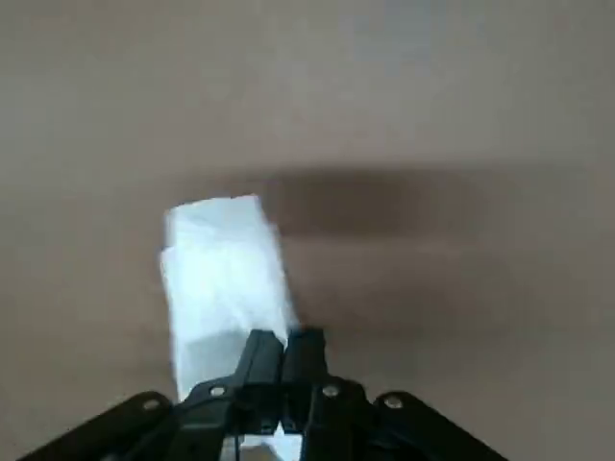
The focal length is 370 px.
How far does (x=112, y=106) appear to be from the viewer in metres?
0.16

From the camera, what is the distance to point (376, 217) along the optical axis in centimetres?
15.7

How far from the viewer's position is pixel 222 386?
4.18 inches

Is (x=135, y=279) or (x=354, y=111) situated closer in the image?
(x=354, y=111)

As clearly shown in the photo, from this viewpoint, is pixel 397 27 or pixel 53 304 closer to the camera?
pixel 397 27

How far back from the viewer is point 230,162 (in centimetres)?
16.0

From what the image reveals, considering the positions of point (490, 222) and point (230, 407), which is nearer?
point (230, 407)

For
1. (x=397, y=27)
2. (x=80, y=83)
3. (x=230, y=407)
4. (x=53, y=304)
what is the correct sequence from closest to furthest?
(x=230, y=407) → (x=397, y=27) → (x=80, y=83) → (x=53, y=304)

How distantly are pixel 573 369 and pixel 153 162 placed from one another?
207 mm

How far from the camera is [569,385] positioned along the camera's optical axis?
164 millimetres

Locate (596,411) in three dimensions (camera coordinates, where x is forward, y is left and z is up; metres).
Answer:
(0.166, -0.128, -0.080)

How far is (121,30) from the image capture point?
15.2 cm

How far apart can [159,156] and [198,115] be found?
2.6cm

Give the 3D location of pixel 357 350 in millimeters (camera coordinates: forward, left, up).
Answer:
(173, -22, -54)

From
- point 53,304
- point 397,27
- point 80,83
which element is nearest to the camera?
point 397,27

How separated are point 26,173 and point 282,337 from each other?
0.14m

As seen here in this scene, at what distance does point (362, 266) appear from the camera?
0.16m

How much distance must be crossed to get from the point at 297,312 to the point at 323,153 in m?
0.07

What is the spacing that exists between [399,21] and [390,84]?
0.02m

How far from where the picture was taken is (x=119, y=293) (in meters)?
0.18

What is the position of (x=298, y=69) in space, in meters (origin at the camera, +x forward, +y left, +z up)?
(0.147, 0.005, 0.066)

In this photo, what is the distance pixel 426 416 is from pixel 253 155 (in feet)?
0.38

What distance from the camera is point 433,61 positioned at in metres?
0.14
